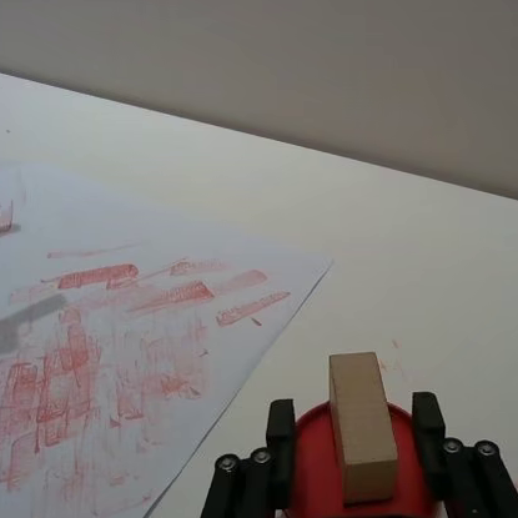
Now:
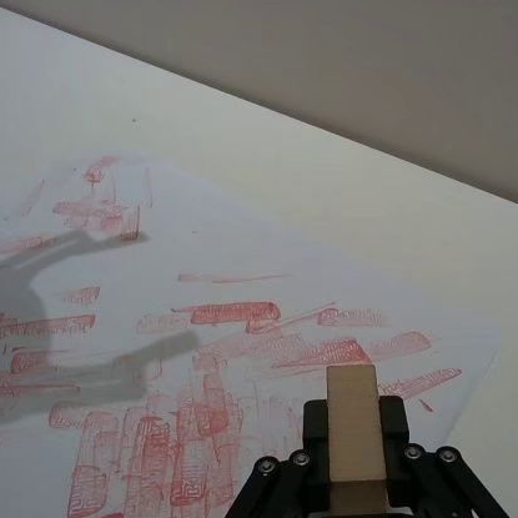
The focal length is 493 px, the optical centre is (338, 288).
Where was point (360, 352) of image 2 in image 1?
[204, 290]
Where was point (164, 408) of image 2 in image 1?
[32, 356]
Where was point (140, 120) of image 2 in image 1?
[13, 130]
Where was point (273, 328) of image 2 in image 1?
[131, 283]
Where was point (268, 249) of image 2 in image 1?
[130, 222]
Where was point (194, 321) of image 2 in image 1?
[61, 287]
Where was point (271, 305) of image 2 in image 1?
[130, 266]
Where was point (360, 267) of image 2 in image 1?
[211, 227]
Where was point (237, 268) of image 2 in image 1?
[101, 242]
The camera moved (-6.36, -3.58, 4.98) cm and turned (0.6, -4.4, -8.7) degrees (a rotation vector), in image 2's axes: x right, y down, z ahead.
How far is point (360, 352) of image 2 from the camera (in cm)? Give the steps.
Same point in image 1: (204, 290)
Lens distortion: small
Corrected for the turn = (204, 290) rotated by (-0.6, 4.4, 8.7) degrees = (245, 278)
Shift in x = 245 - 360 = -115 px
Pixels from centre = 245 - 338 = -93 px
Depth = (focal length * move right - pixels from centre * move ahead) / shift = (493 * (-6.36) - (-93) * 4.98) / (-115) = (-3135.48 - (-463.14)) / (-115) = -2672.34 / (-115) = 23.2 cm
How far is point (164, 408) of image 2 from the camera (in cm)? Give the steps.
Same point in image 1: (32, 356)
Lens distortion: small
Corrected for the turn = (32, 356) rotated by (-0.6, 4.4, 8.7) degrees = (75, 316)
Shift in y = 316 - 408 = -92 px
Pixels from centre = 316 - 288 = 28 px
Depth = (focal length * move down - pixels from centre * move ahead) / shift = (493 * (-3.58) - 28 * 4.98) / (-92) = (-1764.94 - 139.44) / (-92) = -1904.38 / (-92) = 20.7 cm
